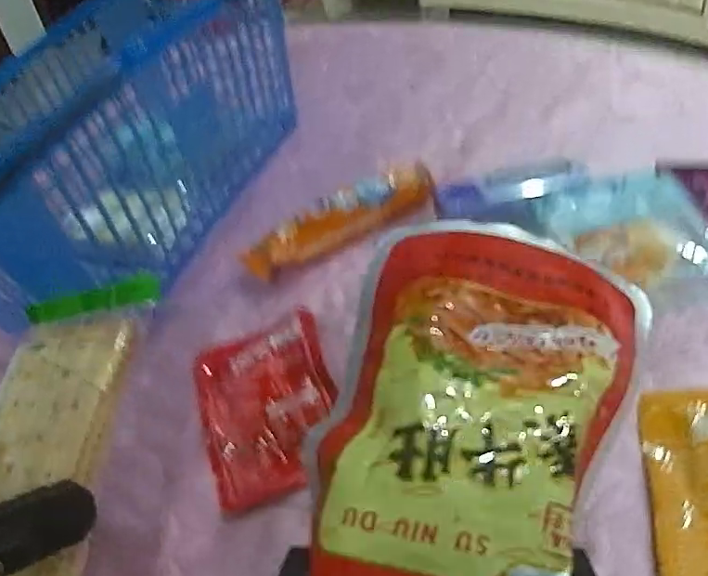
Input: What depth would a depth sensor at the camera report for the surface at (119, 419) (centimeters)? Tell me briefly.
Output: The depth of the surface at (119, 419) is 24.7 cm.
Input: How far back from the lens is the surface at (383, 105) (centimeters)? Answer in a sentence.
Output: From the lens, the surface at (383, 105) is about 38.2 cm away.
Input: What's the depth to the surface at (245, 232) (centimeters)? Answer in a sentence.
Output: Relative to the camera, the surface at (245, 232) sits at a depth of 31.5 cm.
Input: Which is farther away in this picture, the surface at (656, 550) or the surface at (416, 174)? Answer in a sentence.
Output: Looking at the surface at (656, 550) and the surface at (416, 174), the one further back is the surface at (416, 174).
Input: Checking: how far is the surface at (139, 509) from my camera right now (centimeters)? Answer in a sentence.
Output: The surface at (139, 509) has a depth from the camera of 21.3 cm.
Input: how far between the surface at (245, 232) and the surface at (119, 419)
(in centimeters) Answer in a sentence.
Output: The distance of the surface at (245, 232) from the surface at (119, 419) is about 12.3 cm.
